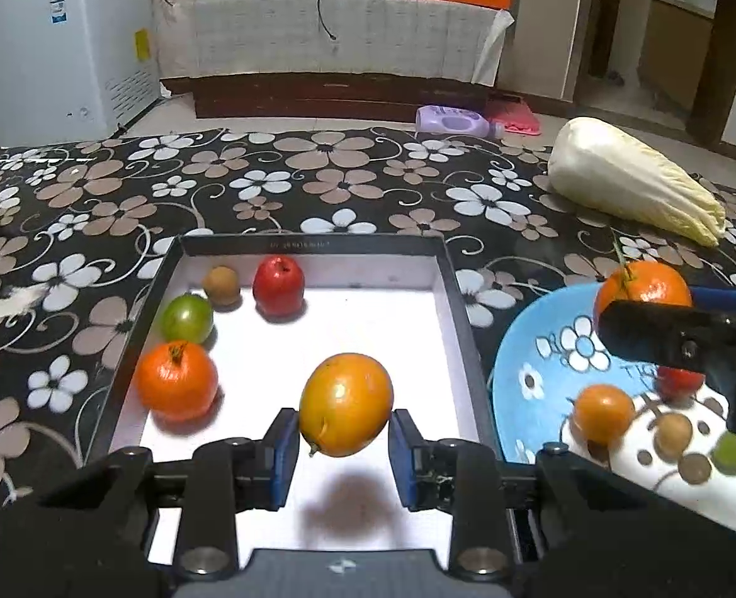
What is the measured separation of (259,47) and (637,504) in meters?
1.824

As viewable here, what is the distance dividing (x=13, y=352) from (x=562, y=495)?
33.4cm

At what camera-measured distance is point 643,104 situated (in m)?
2.571

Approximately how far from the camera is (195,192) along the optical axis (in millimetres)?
414

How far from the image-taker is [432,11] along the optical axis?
4.696 ft

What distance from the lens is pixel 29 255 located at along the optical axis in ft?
1.098

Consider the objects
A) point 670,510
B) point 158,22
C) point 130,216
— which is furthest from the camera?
point 158,22

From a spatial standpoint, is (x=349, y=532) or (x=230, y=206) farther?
(x=230, y=206)

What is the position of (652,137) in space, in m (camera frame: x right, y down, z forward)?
(1.527, -0.867, 2.077)

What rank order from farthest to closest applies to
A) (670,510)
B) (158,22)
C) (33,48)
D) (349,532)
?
(158,22) → (33,48) → (349,532) → (670,510)

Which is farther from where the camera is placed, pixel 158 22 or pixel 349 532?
pixel 158 22

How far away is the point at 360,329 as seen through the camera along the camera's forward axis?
290 mm

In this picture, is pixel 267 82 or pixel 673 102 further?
pixel 673 102

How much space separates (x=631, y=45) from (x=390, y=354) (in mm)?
3683

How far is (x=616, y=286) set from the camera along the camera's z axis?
15.5cm

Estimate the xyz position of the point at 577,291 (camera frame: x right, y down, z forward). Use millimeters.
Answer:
(134, -5, 280)

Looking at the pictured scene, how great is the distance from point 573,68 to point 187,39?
169.9 centimetres

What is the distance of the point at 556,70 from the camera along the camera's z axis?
74.93 inches

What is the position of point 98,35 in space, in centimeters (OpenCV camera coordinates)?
(-97.6, -98.5, 132.5)

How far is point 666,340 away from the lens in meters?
0.126

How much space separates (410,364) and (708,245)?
0.361 metres

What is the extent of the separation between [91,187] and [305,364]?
336mm

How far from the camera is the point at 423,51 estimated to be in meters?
1.547
